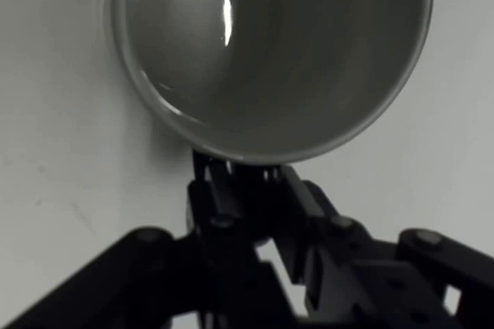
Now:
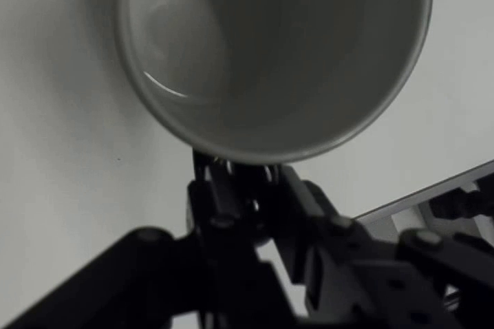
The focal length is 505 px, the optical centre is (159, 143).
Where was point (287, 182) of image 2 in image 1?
on the gripper
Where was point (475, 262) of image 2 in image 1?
on the gripper
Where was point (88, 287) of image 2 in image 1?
on the gripper
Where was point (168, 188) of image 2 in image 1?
out of view
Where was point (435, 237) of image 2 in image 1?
on the gripper
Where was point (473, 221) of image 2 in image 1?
out of view
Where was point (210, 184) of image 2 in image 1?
on the gripper
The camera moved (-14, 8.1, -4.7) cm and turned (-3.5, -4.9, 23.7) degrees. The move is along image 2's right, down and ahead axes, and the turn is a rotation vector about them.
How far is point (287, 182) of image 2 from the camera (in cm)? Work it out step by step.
In image 1: it moves with the camera, so can't triangulate
Estimated depth ~ 15.5 cm
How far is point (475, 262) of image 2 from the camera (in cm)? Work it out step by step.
In image 1: it moves with the camera, so can't triangulate
Estimated depth ~ 11.3 cm
